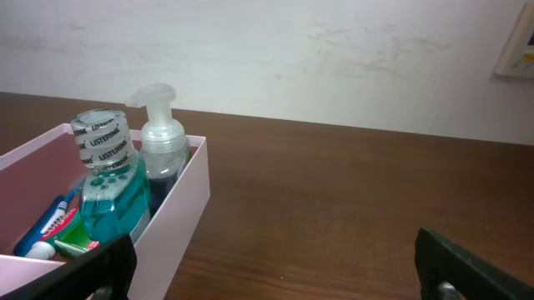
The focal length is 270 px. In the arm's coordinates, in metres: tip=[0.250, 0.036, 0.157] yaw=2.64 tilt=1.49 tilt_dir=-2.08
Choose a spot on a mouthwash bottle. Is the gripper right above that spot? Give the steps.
Mouthwash bottle: pixel (115, 191)
Spot straight below the gripper: below the image
Error right in the image ~ -0.094 m
Error up in the image ~ 0.070 m
Image right, in the arm's axes = (cos(yaw), sin(yaw)) = (cos(2.64), sin(2.64)) = (-0.877, 0.481)
Image up, in the arm's axes = (-sin(yaw), cos(yaw)) = (-0.481, -0.877)
Move = error right * image right + error up * image up = -0.094 * (-0.877, 0.481) + 0.070 * (-0.481, -0.877) = (0.049, -0.107) m
Target = tip + move = (0.250, 0.036) + (0.049, -0.107) = (0.299, -0.071) m
Distance to move = sqrt(0.049**2 + (-0.107)**2) = 0.118 m
Lined up (within 0.02 m)? 0.118 >= 0.02, so no
